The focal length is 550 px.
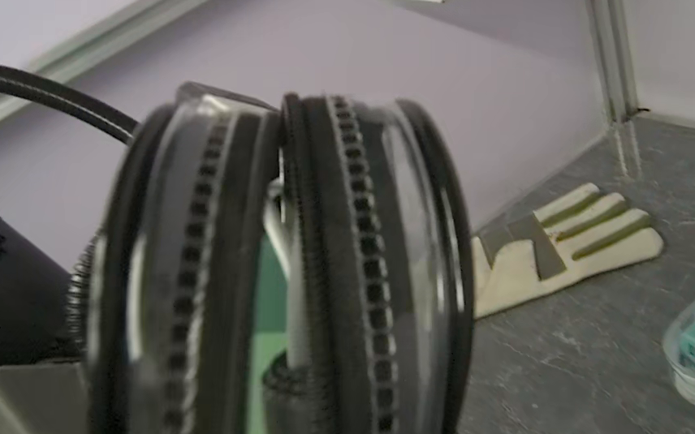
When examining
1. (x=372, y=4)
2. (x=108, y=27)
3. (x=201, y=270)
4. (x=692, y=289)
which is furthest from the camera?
(x=372, y=4)

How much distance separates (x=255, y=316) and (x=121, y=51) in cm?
55.2

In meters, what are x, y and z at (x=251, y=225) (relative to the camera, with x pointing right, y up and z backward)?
(-0.013, -0.001, -0.075)

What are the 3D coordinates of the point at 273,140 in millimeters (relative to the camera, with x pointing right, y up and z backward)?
(-11, 11, -83)

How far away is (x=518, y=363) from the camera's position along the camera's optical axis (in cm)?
50.9

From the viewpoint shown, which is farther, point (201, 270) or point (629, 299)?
point (629, 299)

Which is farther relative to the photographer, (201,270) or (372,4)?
(372,4)

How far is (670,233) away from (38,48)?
64.7 cm

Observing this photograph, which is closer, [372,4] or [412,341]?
[412,341]

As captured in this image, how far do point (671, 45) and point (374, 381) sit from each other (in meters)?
0.762

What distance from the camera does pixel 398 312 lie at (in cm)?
7.4

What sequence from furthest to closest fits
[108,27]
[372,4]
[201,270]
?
[372,4] → [108,27] → [201,270]

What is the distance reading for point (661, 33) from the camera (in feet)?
2.270

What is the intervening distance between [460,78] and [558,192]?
18.1 cm

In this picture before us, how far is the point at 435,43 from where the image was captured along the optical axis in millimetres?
672

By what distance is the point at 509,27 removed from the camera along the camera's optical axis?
70.1 cm

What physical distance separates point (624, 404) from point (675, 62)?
449 mm

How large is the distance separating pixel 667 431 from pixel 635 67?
51.0cm

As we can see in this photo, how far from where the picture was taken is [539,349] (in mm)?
511

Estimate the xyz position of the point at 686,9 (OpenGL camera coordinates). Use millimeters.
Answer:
(390, 221, -647)

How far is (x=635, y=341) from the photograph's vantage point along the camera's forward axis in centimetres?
47.3

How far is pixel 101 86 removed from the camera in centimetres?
55.8

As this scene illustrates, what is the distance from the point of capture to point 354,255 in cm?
7.3
